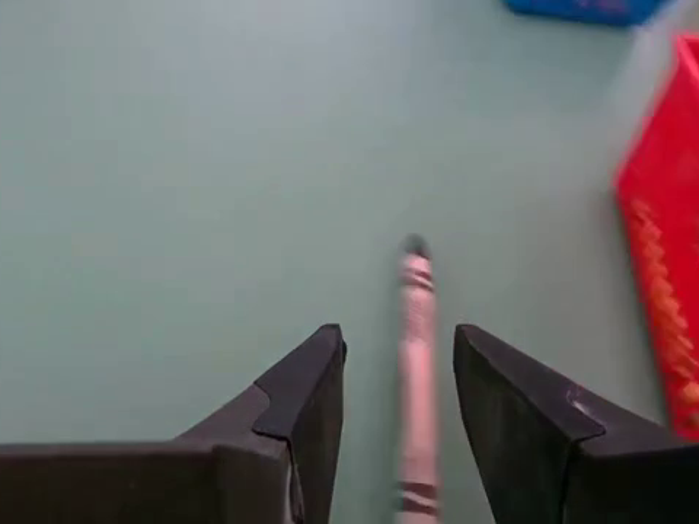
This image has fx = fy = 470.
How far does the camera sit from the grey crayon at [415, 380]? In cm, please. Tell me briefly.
I'd say 15.3 cm.
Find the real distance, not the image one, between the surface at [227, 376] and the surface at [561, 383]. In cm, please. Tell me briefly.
My estimate is 10.6 cm.
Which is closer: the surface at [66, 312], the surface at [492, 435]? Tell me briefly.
Pretty sure it's the surface at [492, 435].
